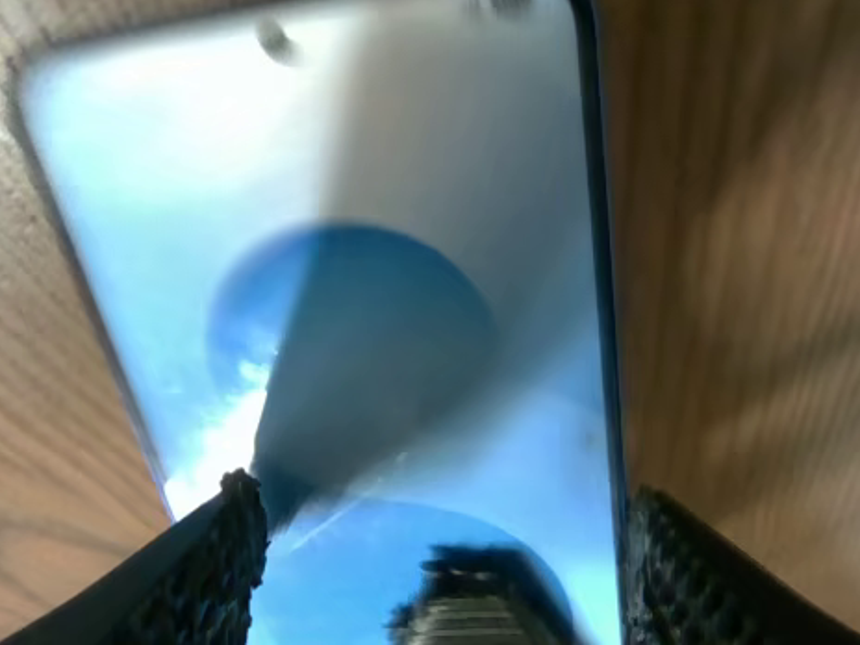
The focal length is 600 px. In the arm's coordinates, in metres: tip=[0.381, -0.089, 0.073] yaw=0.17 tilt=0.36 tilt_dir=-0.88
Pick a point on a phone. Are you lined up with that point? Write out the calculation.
Phone: pixel (319, 154)
Spot straight below the gripper: (381, 226)
Gap right in the picture ≈ -0.012 m
Gap up in the picture ≈ 0.029 m
Picture right, in the arm's axes = (cos(yaw), sin(yaw)) = (cos(0.17), sin(0.17)) = (0.986, 0.169)
Picture up, in the arm's axes = (-sin(yaw), cos(yaw)) = (-0.169, 0.986)
Move = gap right × picture right + gap up × picture up = -0.012 × (0.986, 0.169) + 0.029 × (-0.169, 0.986) = (-0.017, 0.027) m
New position = tip + move = (0.381, -0.089) + (-0.017, 0.027) = (0.364, -0.062) m
Distance to move = √((-0.017)² + 0.027²) = 0.032 m
Lined up (within 0.02 m)? 0.032 ≥ 0.02, so no
